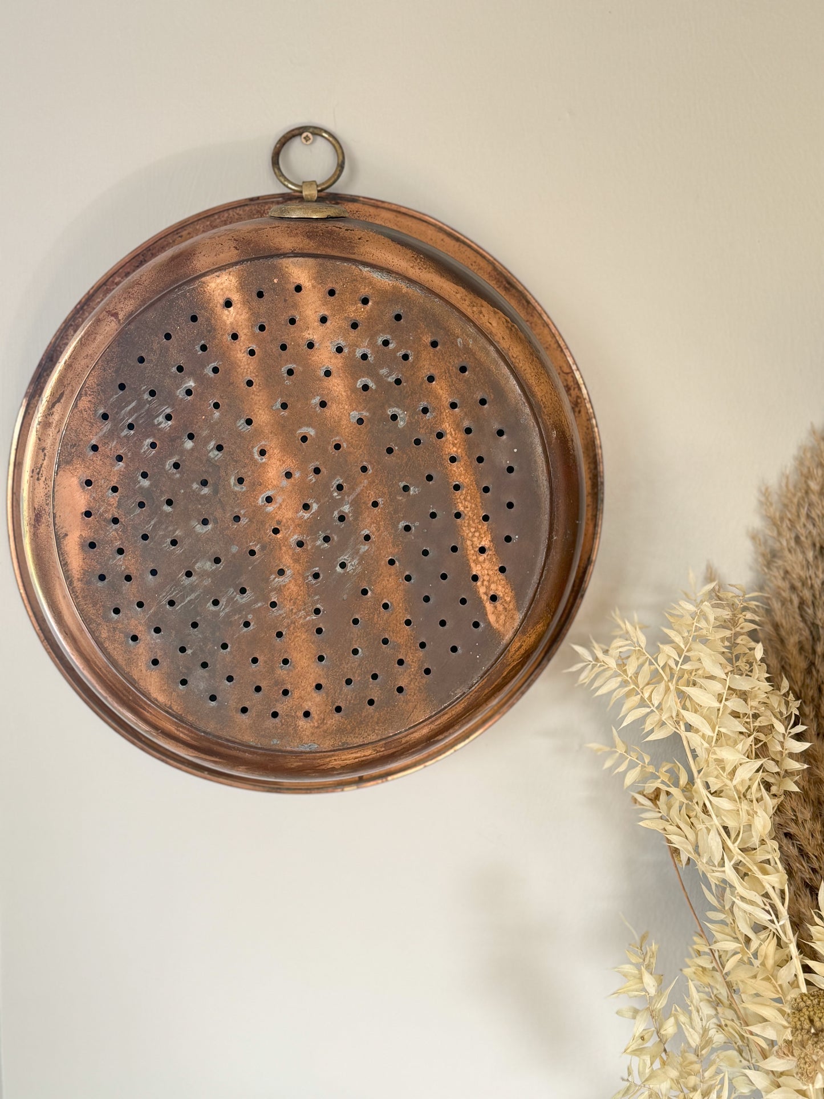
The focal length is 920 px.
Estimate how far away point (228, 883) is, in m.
0.45
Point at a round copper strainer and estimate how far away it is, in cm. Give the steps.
Position in the image: (307, 490)
Edge pixels: (136, 737), (471, 248)
Apparent size = √((471 − 136)² + (737 − 248)²) = 593 px
Physical size ≈ 26.0 cm
Distance from the camera = focal length × physical size ÷ apparent size = 920 × 26.0 ÷ 593 = 40.3 cm
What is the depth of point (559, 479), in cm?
40.3
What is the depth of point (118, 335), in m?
0.40
